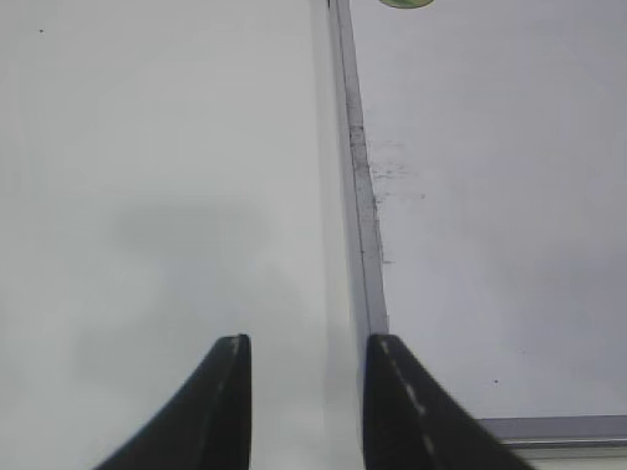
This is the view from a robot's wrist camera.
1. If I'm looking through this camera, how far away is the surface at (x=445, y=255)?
approx. 37.4 centimetres
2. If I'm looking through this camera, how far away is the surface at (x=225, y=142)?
approx. 44.4 centimetres
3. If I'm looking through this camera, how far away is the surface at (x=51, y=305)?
approx. 36.4 centimetres
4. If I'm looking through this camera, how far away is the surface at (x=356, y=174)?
approx. 41.6 centimetres
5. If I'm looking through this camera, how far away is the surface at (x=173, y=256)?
approx. 38.4 centimetres
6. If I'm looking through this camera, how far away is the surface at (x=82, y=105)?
approx. 47.1 centimetres
